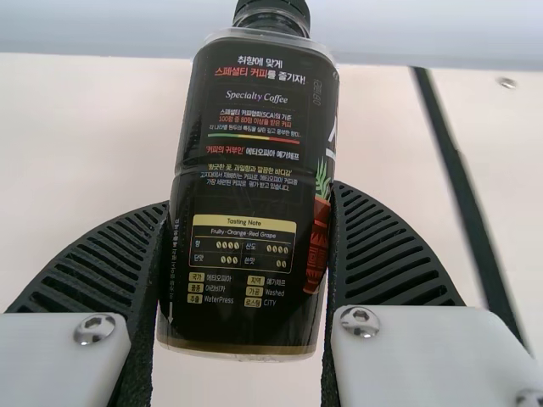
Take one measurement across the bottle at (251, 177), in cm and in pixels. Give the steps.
True span: about 5.0 cm
Endpoints: (175, 172), (329, 184)
Apparent span = sqrt((329 - 175)^2 + (184 - 172)^2) = 154 px
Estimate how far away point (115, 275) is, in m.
0.08
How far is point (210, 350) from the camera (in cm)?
9.4
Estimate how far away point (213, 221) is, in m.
0.10
